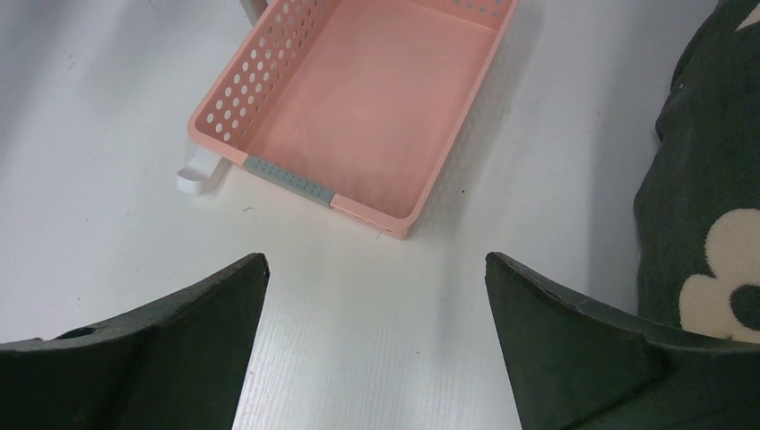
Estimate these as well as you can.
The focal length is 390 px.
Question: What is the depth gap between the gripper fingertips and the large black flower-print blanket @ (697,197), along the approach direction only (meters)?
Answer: 0.076 m.

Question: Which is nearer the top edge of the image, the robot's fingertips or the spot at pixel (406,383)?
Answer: The robot's fingertips.

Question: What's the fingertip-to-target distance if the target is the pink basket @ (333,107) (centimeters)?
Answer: 29.7 cm.

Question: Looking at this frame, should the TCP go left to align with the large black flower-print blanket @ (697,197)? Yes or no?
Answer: No.

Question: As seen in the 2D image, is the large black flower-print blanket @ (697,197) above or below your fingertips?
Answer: Above.

